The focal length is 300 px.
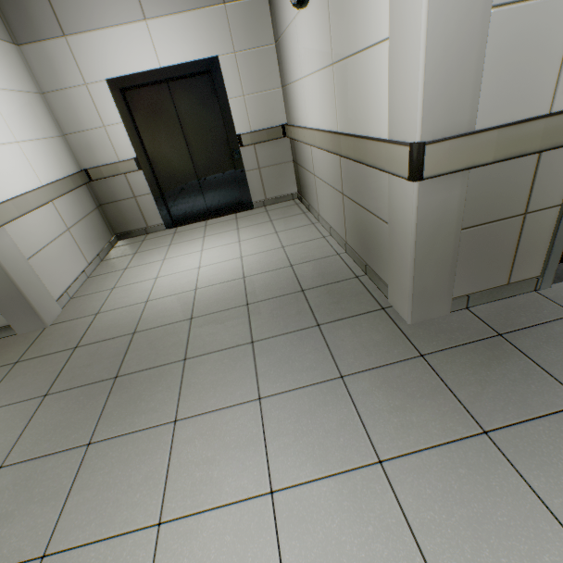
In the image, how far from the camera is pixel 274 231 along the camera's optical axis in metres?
3.94

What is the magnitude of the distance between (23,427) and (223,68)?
4474 millimetres

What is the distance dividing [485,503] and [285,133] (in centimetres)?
462

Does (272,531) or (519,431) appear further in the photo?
(519,431)

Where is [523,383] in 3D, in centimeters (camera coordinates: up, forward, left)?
(-52, 153, -123)

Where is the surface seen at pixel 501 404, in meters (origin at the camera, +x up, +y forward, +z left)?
(-0.60, 1.46, -1.07)

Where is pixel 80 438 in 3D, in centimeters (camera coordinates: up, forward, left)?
(-92, 172, 118)

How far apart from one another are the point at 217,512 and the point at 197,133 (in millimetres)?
4614

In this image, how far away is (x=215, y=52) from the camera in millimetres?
3915

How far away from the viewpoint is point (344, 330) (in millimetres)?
2099

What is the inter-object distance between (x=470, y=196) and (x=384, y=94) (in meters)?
0.75

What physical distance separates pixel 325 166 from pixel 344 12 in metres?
1.31

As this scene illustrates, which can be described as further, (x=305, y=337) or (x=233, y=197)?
(x=233, y=197)

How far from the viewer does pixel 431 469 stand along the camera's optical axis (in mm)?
1278

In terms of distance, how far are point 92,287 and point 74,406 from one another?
195cm

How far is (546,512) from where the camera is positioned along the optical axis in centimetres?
110

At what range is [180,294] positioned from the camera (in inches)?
117

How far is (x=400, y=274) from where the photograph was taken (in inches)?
77.5

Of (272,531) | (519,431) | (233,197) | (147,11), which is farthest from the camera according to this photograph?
(233,197)

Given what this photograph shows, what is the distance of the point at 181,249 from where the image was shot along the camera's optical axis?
402 centimetres

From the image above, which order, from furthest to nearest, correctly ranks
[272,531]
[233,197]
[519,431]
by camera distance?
[233,197]
[519,431]
[272,531]

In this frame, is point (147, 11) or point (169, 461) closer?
point (169, 461)

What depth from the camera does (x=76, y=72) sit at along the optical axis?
377 centimetres
